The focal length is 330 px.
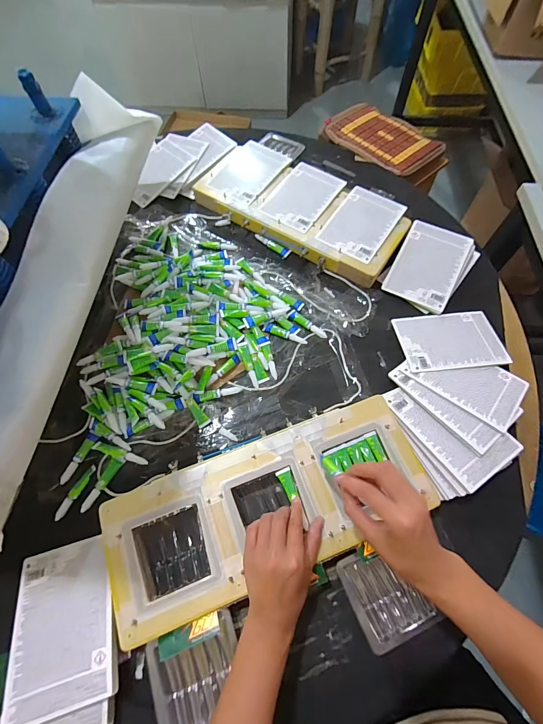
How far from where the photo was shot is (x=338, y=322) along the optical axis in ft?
1.98

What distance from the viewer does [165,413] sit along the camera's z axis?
51.7 centimetres

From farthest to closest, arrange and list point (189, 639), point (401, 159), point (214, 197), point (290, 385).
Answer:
point (401, 159) > point (214, 197) > point (290, 385) > point (189, 639)

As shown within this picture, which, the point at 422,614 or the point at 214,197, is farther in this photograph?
the point at 214,197

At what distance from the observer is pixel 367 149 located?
1053 millimetres

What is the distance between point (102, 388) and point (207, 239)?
35.3 centimetres

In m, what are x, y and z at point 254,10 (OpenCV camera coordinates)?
(-0.089, -1.806, 1.721)

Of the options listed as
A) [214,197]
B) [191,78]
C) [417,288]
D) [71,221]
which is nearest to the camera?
[71,221]

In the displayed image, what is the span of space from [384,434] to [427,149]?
98.3 cm

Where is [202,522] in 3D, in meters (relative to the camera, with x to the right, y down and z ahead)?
(-0.089, 0.209, 0.436)

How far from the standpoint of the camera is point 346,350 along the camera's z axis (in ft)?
1.90

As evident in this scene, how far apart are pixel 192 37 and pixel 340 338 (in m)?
2.22

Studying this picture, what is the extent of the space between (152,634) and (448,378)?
0.53 m

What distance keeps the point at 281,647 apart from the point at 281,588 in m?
0.06

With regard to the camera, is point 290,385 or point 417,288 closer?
point 290,385

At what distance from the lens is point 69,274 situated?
443 millimetres

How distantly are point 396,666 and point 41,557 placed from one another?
47.1cm

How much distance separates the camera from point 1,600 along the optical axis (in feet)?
1.58

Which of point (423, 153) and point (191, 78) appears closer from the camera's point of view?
point (423, 153)

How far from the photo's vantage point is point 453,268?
616 mm

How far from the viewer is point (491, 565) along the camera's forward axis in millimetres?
446

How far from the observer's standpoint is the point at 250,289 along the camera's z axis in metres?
0.61

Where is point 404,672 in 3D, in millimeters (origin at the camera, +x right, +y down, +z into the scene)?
(159, 372, 400)
